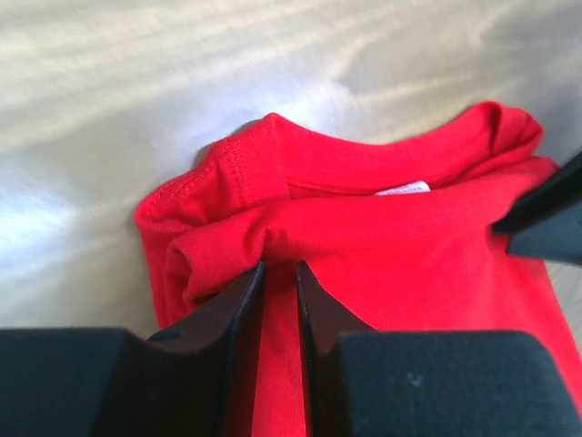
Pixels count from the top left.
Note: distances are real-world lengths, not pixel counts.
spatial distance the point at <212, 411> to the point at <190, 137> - 103 millimeters
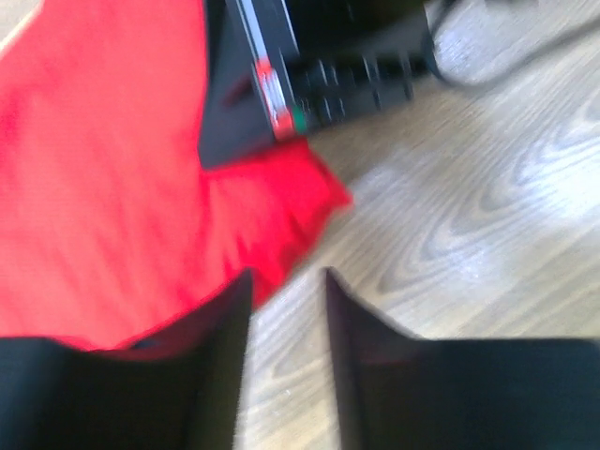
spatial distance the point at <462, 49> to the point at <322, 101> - 128 millimeters
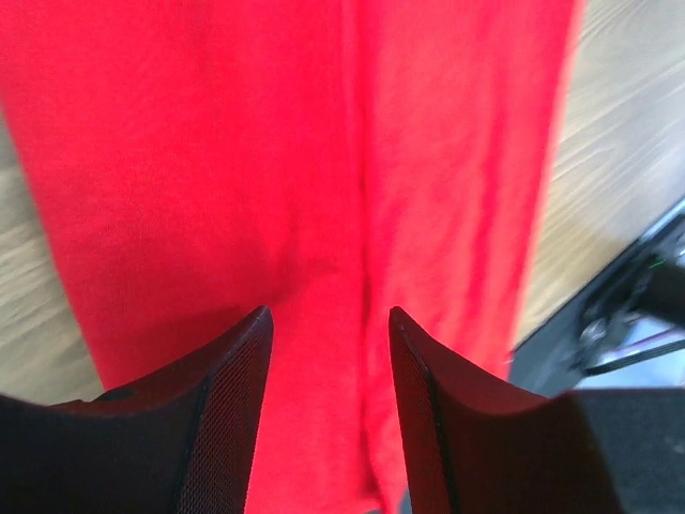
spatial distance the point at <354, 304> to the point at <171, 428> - 126 millimeters
